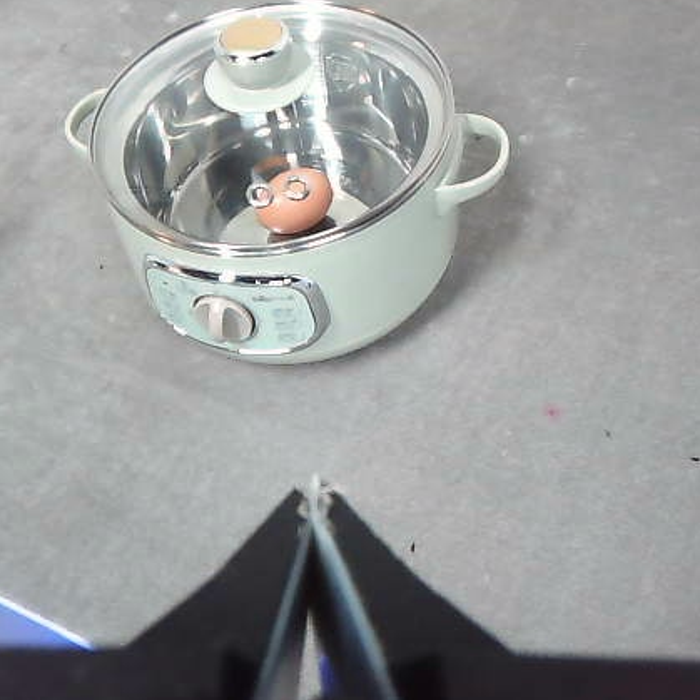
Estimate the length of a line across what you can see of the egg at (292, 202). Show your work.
True span ≈ 5.7 cm
Endpoints: (258, 220), (330, 184)
Span in pixels = √((330 - 258)² + (220 - 184)²) = 80 px
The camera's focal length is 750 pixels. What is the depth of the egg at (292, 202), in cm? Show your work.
Depth = focal length × true span / span in pixels = 750 × 5.7 / 80 = 53.4 cm
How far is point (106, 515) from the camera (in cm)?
49.9
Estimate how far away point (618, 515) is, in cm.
45.8
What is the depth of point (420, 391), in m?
0.521
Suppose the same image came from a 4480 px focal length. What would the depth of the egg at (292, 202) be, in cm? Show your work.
Depth = focal length × true span / span in pixels = 4480 × 5.7 / 80 = 319.2 cm
